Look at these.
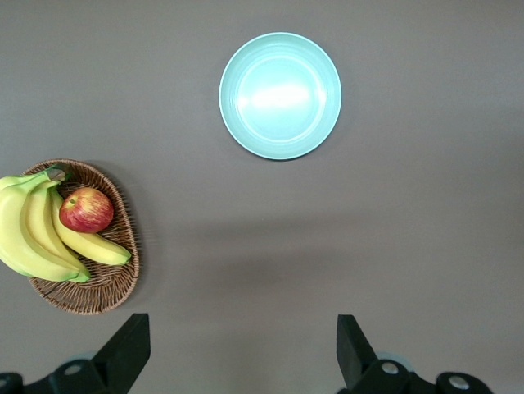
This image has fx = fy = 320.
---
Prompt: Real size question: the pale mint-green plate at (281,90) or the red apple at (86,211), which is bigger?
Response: The pale mint-green plate

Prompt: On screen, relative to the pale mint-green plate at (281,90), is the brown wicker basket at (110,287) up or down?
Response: Down

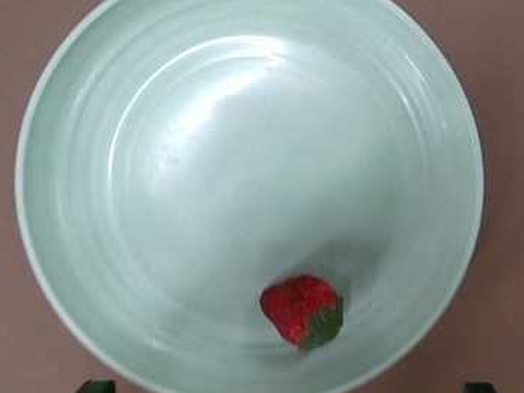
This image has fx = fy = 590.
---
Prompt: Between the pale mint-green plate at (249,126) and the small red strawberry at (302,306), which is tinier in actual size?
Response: The small red strawberry

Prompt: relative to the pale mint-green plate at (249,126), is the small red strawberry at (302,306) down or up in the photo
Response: Down

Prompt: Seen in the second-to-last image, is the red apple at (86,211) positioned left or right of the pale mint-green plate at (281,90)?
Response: Left

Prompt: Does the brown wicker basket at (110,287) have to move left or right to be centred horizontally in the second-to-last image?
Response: Right

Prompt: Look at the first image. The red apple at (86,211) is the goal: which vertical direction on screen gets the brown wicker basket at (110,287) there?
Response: Up

